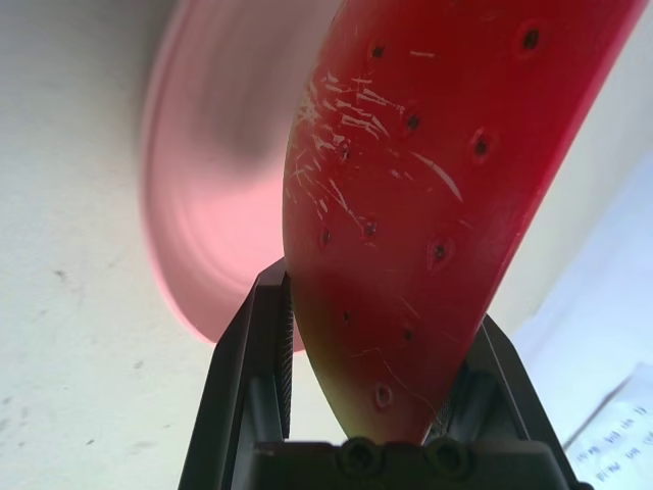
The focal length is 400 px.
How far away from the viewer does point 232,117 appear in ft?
0.447

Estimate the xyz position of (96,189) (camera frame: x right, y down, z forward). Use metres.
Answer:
(-0.068, -0.017, 0.121)

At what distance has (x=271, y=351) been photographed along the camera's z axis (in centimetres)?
8.4

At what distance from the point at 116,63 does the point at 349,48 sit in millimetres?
65

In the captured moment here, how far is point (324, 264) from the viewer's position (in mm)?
96

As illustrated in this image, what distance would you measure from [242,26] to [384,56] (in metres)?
0.065

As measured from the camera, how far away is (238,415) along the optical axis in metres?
0.072

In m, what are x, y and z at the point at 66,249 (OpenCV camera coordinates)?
(-0.080, 0.002, 0.126)

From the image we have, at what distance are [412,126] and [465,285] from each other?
0.103 ft

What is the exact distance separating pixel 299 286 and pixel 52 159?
77 mm

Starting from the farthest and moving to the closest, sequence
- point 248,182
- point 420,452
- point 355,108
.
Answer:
point 248,182
point 355,108
point 420,452

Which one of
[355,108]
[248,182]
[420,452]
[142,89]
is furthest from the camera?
[248,182]

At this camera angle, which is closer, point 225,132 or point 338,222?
point 338,222

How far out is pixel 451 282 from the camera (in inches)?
2.98

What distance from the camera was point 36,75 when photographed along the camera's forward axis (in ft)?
0.319

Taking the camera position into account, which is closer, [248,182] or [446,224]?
[446,224]

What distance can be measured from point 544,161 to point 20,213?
0.130m

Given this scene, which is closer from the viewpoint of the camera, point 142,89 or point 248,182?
point 142,89

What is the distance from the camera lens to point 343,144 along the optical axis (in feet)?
0.285

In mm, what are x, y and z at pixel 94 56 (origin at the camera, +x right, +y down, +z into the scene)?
(-58, -48, 102)

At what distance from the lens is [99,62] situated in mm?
104

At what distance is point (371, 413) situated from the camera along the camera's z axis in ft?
0.315

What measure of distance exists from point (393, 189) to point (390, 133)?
0.036 feet
